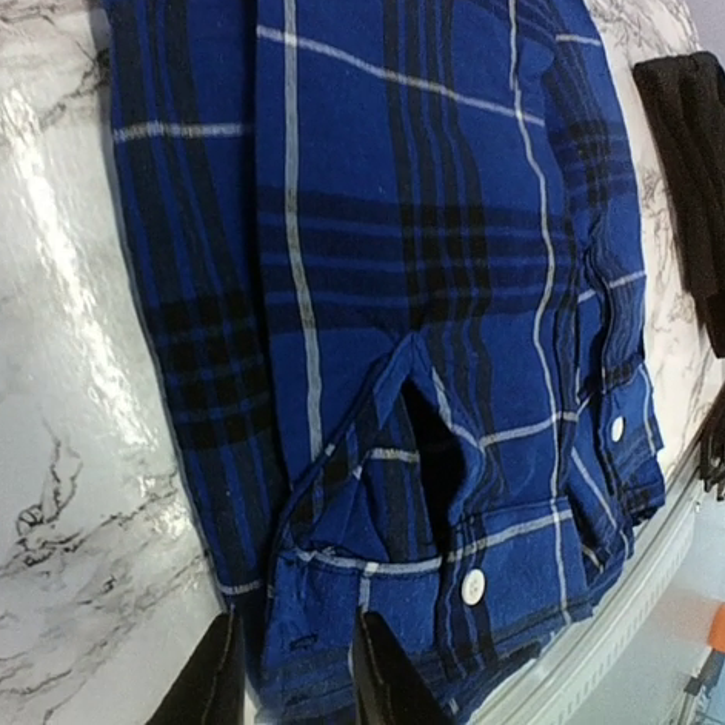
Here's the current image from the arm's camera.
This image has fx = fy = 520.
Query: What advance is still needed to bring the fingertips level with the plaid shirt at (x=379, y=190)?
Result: around 9.0 centimeters
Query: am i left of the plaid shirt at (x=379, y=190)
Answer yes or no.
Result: yes
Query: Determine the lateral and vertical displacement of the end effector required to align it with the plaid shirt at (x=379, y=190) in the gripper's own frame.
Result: right: 2.4 centimeters, then up: 7.3 centimeters
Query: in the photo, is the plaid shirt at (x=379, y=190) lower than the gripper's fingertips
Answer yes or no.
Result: no
